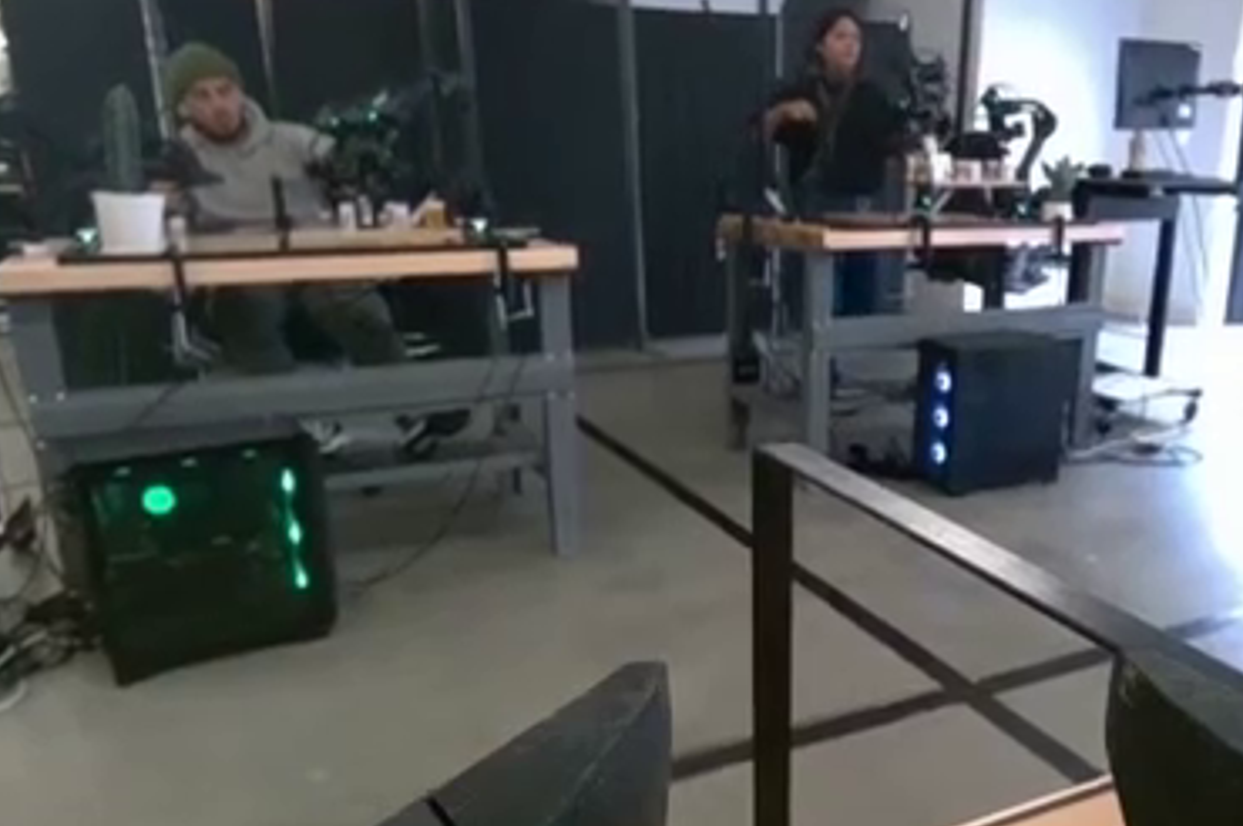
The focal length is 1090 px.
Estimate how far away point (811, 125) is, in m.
3.048
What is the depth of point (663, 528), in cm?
311.4
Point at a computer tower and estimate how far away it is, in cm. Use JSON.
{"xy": [996, 377], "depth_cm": 316.7}
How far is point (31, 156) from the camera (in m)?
2.593
